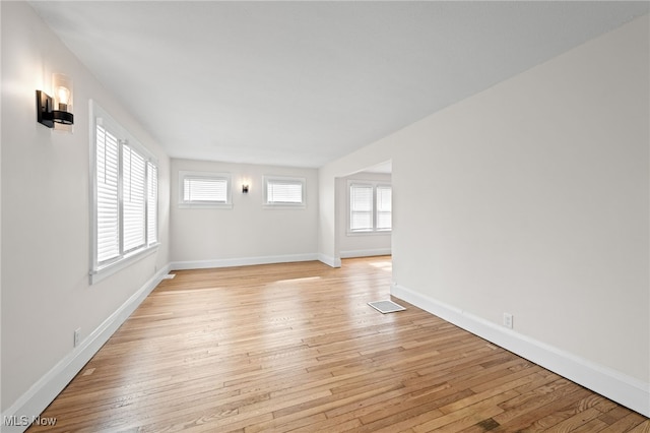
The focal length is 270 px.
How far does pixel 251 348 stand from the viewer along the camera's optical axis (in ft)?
8.44

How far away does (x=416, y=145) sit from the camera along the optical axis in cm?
367

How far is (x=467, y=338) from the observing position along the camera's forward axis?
109 inches

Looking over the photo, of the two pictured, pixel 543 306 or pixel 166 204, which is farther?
pixel 166 204

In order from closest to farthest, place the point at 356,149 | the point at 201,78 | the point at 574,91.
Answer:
the point at 574,91, the point at 201,78, the point at 356,149

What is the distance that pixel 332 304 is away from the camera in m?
3.80

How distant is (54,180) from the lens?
189cm

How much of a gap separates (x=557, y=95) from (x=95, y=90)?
160 inches

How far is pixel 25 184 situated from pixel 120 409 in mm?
1539

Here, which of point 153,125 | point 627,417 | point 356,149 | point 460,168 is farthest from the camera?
point 356,149

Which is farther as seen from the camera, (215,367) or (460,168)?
(460,168)

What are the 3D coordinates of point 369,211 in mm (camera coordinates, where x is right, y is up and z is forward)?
(1335, 138, 8047)

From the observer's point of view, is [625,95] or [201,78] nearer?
[625,95]

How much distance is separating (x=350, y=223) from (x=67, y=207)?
6.38 metres

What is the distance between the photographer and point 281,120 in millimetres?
3590

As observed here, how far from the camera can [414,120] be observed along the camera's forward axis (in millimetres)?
3611

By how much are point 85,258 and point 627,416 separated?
13.6ft

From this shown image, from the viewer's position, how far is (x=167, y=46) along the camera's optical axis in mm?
2014

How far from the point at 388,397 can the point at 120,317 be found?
297 cm

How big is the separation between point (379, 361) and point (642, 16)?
3.06 m

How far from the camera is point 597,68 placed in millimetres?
1938

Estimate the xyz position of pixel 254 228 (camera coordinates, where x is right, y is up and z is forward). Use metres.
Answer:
(-1.77, -0.29, 6.66)

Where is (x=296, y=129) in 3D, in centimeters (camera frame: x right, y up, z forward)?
(-43, 130, 397)
